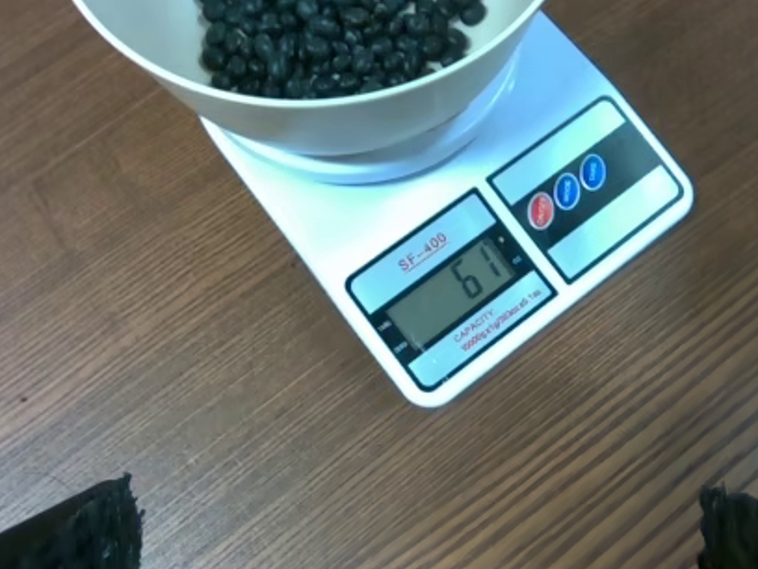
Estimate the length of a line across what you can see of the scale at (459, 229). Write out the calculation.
Real size ≈ 15.0 cm
Edge pixels: (313, 272), (591, 64)
Size in pixels = √((591 - 313)² + (272 - 64)²) = 347 px
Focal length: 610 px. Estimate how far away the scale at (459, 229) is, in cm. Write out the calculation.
Distance from the camera = focal length · real size / size in pixels = 610 · 15.0 / 347 = 26.4 cm
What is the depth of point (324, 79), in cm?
22.5
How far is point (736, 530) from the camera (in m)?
0.091
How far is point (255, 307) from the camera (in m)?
0.258
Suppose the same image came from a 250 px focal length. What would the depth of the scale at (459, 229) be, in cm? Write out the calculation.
Distance from the camera = focal length · real size / size in pixels = 250 · 15.0 / 347 = 10.8 cm
